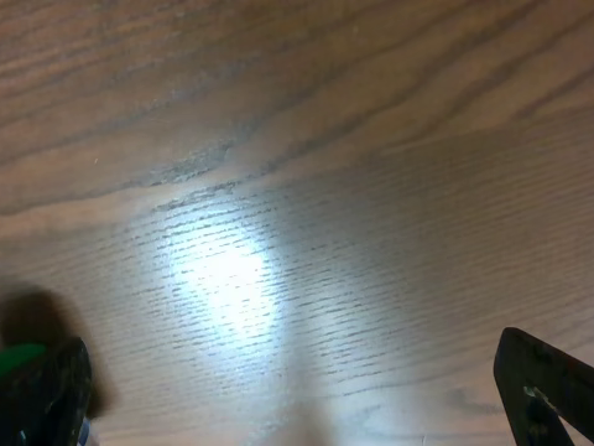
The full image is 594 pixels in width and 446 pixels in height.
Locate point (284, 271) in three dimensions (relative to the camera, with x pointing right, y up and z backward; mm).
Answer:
(-8, -28, -232)

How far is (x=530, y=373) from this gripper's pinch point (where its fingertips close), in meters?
0.05

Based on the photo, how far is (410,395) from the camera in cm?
28.0

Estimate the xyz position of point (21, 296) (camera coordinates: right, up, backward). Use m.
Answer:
(-0.162, -0.043, -0.230)

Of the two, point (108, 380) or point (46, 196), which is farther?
point (108, 380)

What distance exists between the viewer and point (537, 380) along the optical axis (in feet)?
0.25

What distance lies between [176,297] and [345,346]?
0.362ft

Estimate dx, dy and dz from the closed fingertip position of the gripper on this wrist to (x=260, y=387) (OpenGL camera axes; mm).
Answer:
(-22, -76, -176)

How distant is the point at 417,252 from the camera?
0.23m

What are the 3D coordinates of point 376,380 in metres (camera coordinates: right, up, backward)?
(0.054, -0.107, -0.273)

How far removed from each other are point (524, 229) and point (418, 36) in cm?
12.2

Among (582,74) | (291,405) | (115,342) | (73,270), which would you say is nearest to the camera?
(582,74)

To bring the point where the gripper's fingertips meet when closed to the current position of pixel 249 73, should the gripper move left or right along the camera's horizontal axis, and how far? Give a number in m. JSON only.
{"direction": "left", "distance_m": 0.019}

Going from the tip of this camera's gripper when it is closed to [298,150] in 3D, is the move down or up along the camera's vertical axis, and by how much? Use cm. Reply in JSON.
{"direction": "up", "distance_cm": 7.1}

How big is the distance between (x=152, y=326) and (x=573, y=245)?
0.25 metres

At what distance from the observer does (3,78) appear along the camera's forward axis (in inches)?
7.02

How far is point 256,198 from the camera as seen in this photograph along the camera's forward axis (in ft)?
0.69

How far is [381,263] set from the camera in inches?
9.14

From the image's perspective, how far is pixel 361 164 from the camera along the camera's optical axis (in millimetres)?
206

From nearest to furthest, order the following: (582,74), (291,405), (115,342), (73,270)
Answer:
1. (582,74)
2. (73,270)
3. (115,342)
4. (291,405)

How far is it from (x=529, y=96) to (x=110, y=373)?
29.1 cm

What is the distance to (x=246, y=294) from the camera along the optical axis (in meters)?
0.24

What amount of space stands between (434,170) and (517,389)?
14.2 cm

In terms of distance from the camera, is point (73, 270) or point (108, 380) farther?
point (108, 380)

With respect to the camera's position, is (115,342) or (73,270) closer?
(73,270)

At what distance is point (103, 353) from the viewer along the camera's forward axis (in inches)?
9.91

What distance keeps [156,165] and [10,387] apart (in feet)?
0.47
